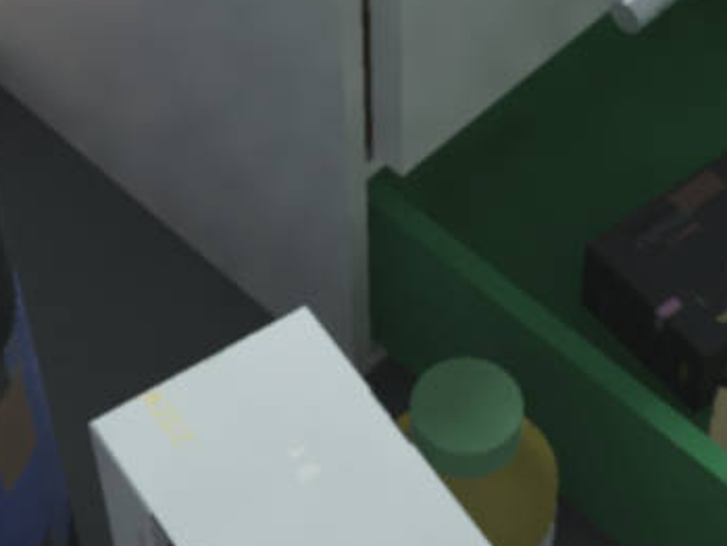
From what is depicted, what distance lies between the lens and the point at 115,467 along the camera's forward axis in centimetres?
50.4

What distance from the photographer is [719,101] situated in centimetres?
80.6

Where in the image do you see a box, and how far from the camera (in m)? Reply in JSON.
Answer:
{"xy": [717, 276], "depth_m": 0.719}

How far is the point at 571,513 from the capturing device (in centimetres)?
72.2

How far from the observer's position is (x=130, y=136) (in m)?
0.766

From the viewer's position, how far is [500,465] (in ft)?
1.983

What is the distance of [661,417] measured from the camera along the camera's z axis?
644 mm

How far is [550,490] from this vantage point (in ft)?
2.055

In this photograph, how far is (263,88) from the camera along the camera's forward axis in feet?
2.182
